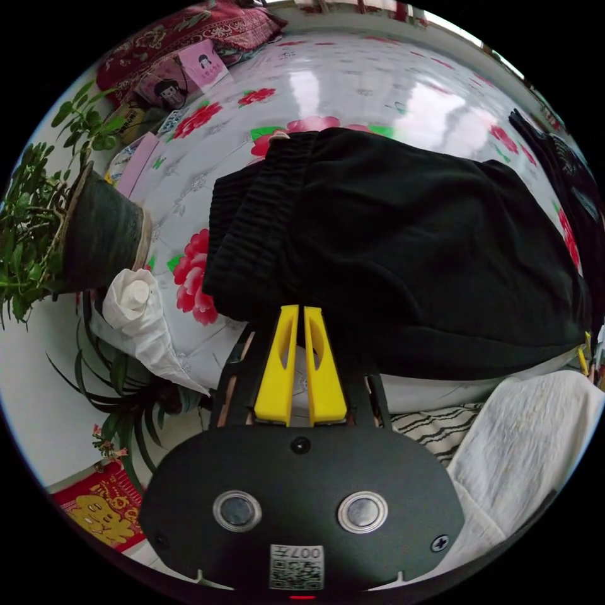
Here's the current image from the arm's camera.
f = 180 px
The black pants near (409,252) is at a depth of 11.7 cm.
Measured point to point, point (299,435) and the black pants near (409,252) are 13.5 cm apart.
Measured in 3D, the distance from point (208,319) to point (202,275) is 5.2 cm.
Measured from the camera, point (345,227) is 12.8 cm away.
The camera's distance to point (202,275) is greater than its distance to point (299,435) by 13.3 cm.
From the lens, point (363,322) is about 14.0 cm away.
Straight-line distance, point (345,227) to point (363,322): 7.7 cm.
